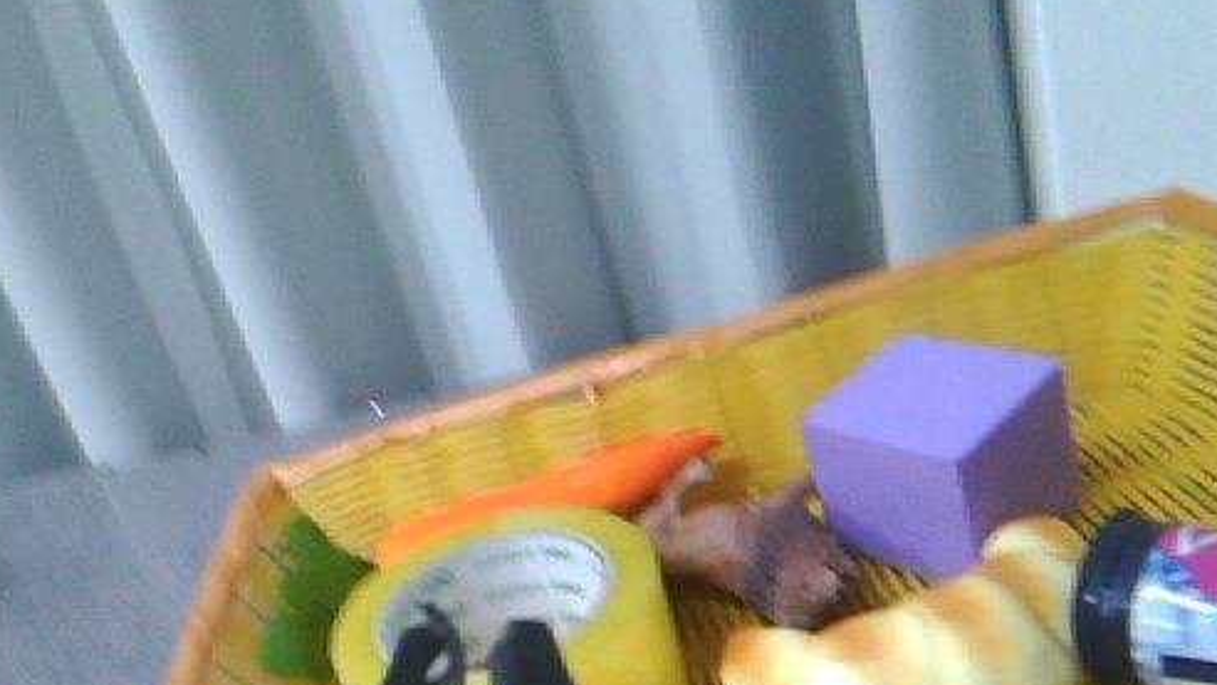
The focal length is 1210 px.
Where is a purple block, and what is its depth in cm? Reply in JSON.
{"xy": [938, 443], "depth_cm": 38.3}
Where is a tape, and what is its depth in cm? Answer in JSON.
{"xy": [572, 567], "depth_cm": 42.1}
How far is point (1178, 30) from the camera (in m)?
0.583
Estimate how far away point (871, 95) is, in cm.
63.6
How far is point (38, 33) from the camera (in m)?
0.688
